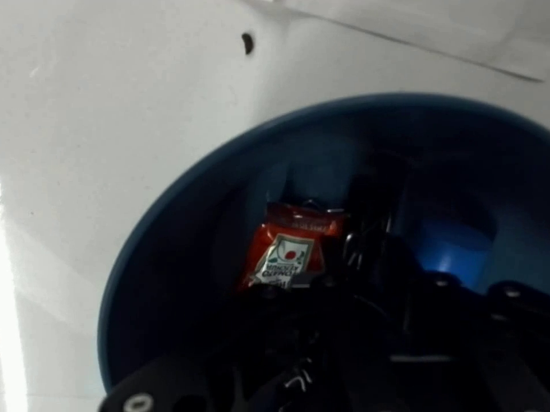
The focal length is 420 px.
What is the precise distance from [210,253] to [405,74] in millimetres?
107

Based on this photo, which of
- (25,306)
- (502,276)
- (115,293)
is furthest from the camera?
(25,306)

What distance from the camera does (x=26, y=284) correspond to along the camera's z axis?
19.1 cm

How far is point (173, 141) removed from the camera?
16.7cm

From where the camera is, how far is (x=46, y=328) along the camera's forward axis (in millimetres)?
202

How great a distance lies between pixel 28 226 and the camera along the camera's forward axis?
178mm

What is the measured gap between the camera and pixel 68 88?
155 mm

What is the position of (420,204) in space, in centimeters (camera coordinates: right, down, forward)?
(6.2, -0.1, 17.7)

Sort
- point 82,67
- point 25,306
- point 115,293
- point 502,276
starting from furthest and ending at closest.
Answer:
point 25,306, point 502,276, point 82,67, point 115,293

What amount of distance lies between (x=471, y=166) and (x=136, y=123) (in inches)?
4.99

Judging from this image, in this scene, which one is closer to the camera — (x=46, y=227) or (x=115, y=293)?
(x=115, y=293)

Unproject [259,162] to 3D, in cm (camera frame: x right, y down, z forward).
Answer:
(-0.6, -1.7, 16.1)

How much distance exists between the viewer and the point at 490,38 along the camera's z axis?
0.517 feet

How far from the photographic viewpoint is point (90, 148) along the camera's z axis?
0.543ft

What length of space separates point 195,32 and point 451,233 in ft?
0.405

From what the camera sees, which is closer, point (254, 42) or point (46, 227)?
point (254, 42)

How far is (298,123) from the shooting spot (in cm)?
11.1

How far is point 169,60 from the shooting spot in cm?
15.3

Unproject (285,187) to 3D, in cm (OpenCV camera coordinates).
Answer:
(0.4, -0.7, 17.3)

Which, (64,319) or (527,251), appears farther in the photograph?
(64,319)

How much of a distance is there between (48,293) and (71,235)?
34 mm

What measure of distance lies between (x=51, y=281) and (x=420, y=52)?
183 mm

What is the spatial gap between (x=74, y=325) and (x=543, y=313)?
0.631 feet
